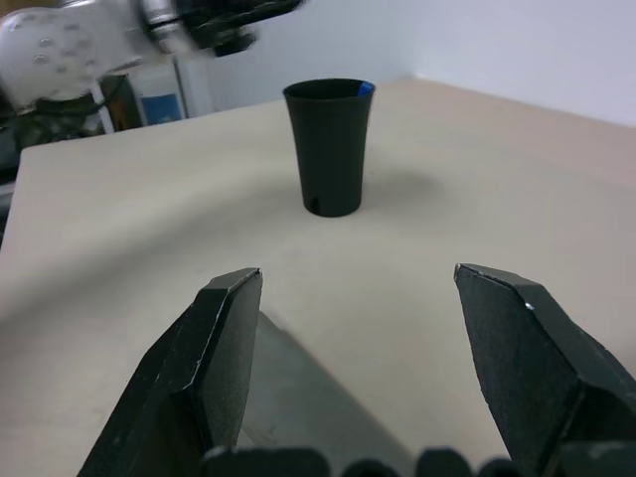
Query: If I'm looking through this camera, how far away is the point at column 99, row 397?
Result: about 22.1 centimeters
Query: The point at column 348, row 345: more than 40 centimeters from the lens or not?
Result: no
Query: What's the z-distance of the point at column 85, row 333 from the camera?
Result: about 26.3 centimeters
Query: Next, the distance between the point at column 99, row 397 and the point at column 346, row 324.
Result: about 15.1 centimeters
